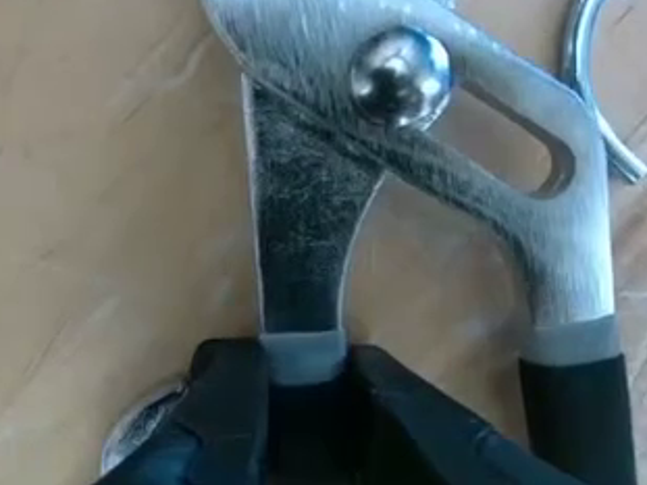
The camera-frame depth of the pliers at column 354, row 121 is nine centimetres.
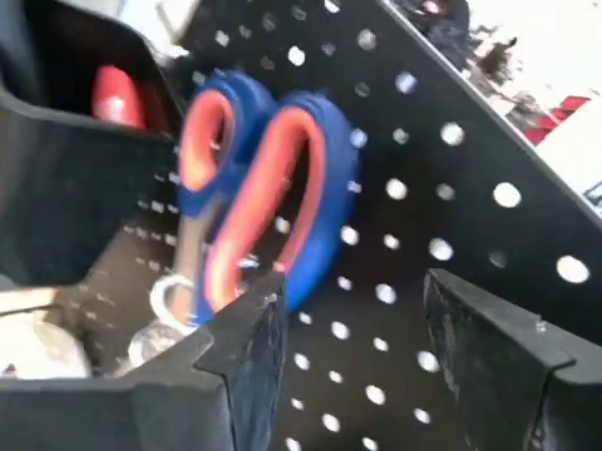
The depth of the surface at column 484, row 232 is twelve centimetres.
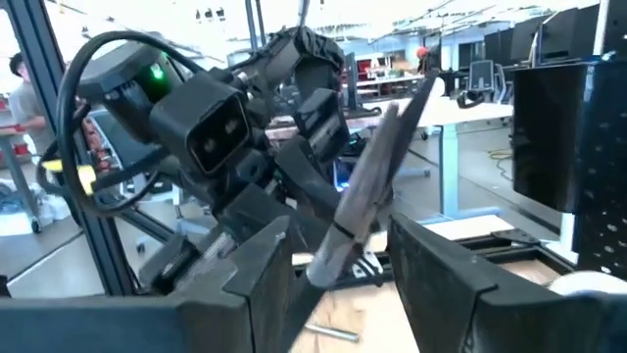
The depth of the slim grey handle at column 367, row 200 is thirteen centimetres.
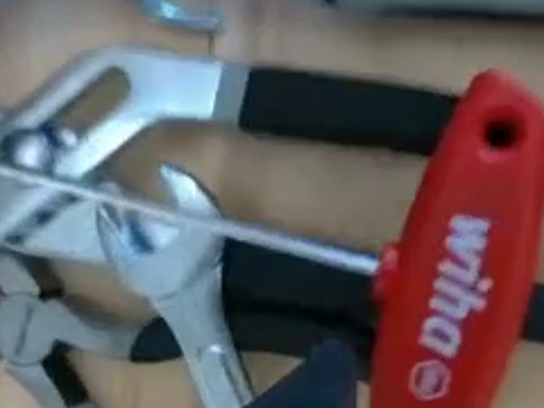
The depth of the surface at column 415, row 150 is fifteen centimetres.
